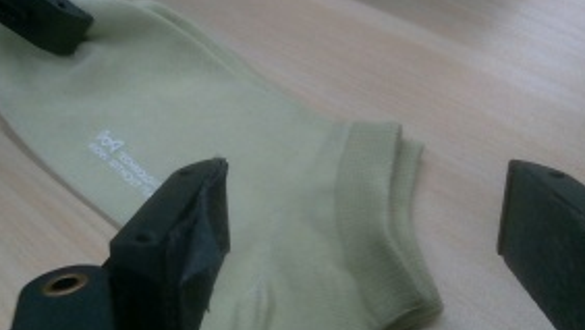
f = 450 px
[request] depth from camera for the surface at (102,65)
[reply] That's 8.5 in.
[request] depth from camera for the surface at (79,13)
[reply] That's 8.3 in.
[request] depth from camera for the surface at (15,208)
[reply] That's 7.1 in.
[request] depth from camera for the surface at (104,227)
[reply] That's 6.7 in.
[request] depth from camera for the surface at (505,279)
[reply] That's 5.5 in.
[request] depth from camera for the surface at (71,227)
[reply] That's 6.7 in.
